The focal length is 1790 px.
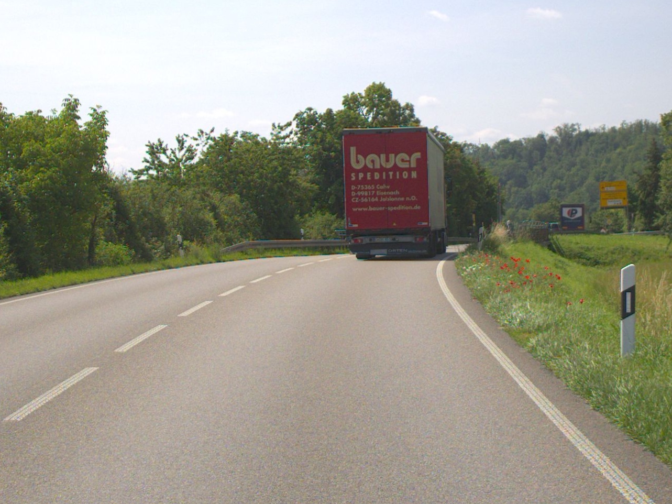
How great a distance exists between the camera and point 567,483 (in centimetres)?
987

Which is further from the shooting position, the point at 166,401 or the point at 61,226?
the point at 61,226

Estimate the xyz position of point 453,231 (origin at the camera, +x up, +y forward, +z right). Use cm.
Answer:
(71, 6385, 418)

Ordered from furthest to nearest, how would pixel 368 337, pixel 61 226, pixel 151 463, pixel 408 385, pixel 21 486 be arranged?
pixel 61 226 > pixel 368 337 > pixel 408 385 > pixel 151 463 > pixel 21 486

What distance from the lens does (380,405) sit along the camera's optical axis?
13.4 meters

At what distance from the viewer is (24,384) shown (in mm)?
15062

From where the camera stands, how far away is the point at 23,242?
45.2 meters

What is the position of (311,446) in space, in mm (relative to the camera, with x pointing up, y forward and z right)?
(-1199, 11178, -151)

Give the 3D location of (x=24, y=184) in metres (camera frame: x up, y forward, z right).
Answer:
(1.75, 47.13, -8.21)

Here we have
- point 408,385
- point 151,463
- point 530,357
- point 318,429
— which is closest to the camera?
point 151,463

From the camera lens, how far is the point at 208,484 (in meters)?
9.73

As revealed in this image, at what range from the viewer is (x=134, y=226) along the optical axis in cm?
6277

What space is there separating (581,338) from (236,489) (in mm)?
8370

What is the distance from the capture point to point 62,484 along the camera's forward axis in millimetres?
9765

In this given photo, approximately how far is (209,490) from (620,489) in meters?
2.21

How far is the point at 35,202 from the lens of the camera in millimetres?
48108

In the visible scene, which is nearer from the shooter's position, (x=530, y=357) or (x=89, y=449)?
(x=89, y=449)

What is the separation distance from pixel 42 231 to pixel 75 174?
12.1 feet

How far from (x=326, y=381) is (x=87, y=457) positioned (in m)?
4.78

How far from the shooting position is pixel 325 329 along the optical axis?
21.6 m

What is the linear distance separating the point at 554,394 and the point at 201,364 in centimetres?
387

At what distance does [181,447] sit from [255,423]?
1359mm

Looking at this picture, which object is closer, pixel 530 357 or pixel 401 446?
pixel 401 446
